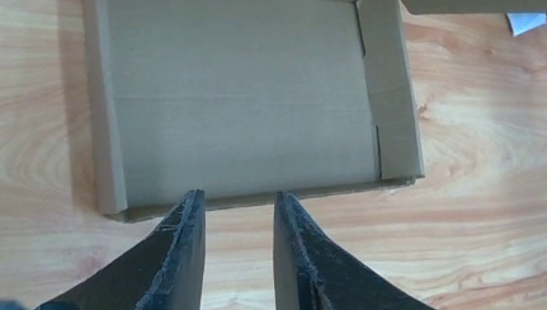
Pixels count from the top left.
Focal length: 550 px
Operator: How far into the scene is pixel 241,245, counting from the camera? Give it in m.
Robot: Approx. 0.316 meters
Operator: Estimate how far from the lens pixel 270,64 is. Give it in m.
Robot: Approx. 0.341 meters
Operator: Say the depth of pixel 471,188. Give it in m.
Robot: Approx. 0.440 meters
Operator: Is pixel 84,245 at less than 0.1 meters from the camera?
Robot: No
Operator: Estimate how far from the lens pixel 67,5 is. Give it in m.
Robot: Approx. 0.272 meters
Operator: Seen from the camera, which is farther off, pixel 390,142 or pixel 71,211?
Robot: Pixel 390,142
